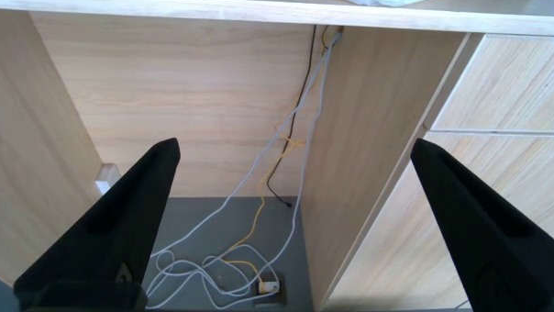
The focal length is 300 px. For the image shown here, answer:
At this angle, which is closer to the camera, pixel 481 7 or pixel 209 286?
pixel 481 7

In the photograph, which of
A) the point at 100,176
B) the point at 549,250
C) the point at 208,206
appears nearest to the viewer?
the point at 549,250

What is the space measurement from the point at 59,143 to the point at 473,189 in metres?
1.022

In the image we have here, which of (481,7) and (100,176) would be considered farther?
(100,176)

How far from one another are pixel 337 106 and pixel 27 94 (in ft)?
2.458

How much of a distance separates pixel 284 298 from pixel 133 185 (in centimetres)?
104.5

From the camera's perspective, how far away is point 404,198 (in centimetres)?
48.8

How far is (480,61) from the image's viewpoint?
314 millimetres

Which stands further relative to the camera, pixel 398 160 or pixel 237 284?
pixel 237 284

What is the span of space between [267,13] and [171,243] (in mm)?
1054

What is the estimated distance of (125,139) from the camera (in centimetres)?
103.2

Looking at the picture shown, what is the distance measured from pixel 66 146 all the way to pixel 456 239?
1038 millimetres

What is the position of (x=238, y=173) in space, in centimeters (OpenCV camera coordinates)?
(-14.3, 7.2, 117.2)

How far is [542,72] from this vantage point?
32.8 centimetres

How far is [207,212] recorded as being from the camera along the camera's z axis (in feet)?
3.987

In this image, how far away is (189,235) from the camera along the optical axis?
1.158 metres

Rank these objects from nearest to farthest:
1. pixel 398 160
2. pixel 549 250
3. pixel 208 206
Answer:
pixel 549 250 → pixel 398 160 → pixel 208 206

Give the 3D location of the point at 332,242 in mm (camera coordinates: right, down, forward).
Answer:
(143, 221, 775)

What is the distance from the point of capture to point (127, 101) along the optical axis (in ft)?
3.044

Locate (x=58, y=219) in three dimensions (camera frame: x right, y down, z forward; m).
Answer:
(-0.619, 0.182, 0.879)

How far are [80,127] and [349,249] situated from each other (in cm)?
86.7

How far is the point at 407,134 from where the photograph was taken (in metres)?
0.422

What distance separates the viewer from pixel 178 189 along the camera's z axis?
4.074ft
